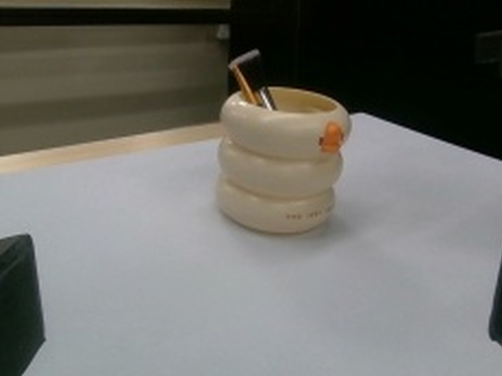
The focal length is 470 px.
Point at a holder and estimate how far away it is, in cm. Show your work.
Position in the image: (281, 159)
Edges: (217, 156), (341, 164)
Size in the image = sqrt((341 - 217)**2 + (164 - 156)**2) = 124 px
True size ~ 9.6 cm
Depth = focal length * true size / size in the image = 470 * 9.6 / 124 = 36.4 cm
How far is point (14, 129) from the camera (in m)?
1.53
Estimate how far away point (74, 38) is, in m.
1.52
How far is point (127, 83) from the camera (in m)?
1.68
